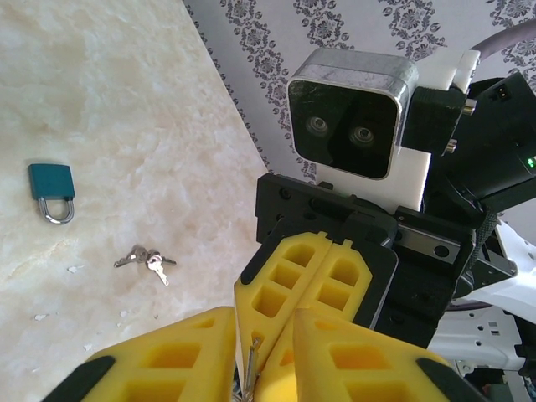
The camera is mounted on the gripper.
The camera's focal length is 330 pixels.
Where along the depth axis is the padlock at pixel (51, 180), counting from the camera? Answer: Roughly 32.8cm.
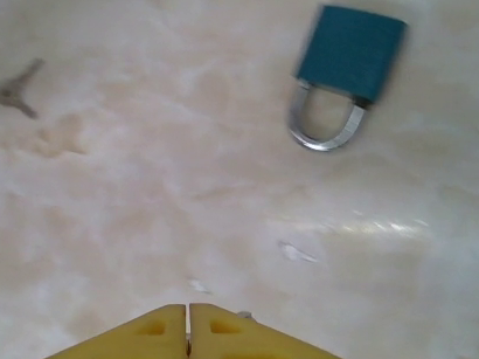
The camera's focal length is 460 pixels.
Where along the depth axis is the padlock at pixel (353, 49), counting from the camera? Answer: Roughly 19.2cm.
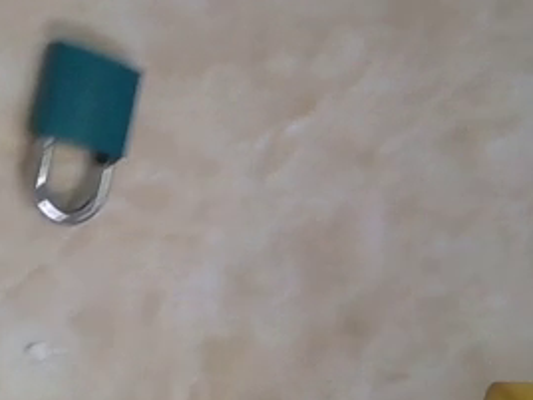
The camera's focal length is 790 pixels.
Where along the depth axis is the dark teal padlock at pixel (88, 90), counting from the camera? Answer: Roughly 27.8cm.
